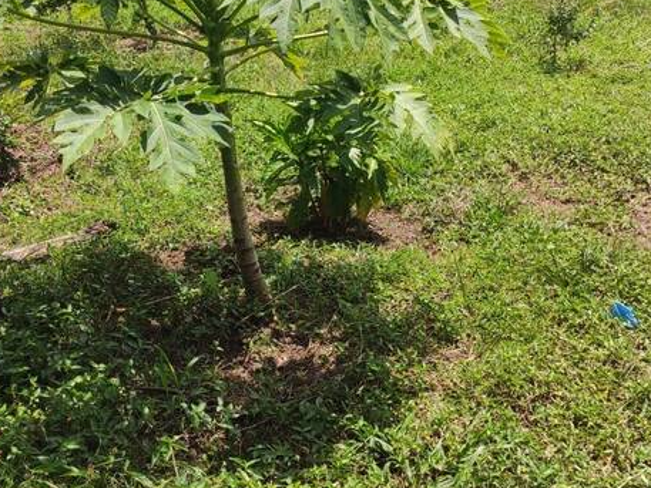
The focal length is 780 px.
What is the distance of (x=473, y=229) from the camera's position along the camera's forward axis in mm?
4637

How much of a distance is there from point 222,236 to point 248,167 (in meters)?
1.02

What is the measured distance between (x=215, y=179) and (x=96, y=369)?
208cm

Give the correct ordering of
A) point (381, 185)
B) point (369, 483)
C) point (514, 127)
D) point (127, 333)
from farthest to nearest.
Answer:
point (514, 127) > point (381, 185) > point (127, 333) > point (369, 483)

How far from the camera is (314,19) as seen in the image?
27.2 ft

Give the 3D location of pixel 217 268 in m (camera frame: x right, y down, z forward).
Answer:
(-0.58, 0.13, 4.18)

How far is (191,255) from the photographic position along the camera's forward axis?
14.2 feet

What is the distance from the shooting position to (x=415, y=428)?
128 inches

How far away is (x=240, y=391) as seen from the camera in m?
3.43

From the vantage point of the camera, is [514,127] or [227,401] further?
[514,127]

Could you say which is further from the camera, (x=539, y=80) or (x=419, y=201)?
(x=539, y=80)

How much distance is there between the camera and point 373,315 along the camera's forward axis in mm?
3865

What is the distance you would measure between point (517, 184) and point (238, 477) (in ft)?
9.94

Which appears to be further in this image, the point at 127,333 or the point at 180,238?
the point at 180,238

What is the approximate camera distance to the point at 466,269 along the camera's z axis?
14.0 ft

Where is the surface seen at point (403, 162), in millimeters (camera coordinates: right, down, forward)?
(511, -532, 5142)

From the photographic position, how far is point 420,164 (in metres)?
5.31

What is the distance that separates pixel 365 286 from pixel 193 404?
3.95 ft

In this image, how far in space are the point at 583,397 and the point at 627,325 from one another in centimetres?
61

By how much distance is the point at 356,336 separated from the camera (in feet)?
12.4

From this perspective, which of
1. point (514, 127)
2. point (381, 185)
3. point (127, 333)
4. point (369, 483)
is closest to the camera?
point (369, 483)

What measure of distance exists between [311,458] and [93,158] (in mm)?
3206

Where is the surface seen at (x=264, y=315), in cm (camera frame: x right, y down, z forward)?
(-30, 35, 381)
